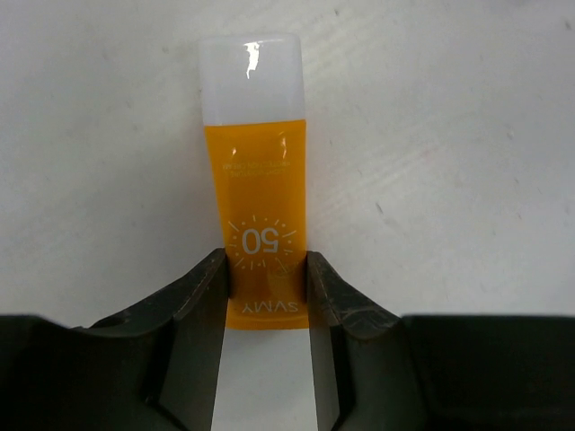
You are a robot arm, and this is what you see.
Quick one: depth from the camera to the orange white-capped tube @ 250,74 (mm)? The depth is 115 mm.
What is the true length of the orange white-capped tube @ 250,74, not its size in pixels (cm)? I'd put the orange white-capped tube @ 250,74 at 11 cm.
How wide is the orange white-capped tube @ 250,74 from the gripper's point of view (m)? 0.03 m or so.
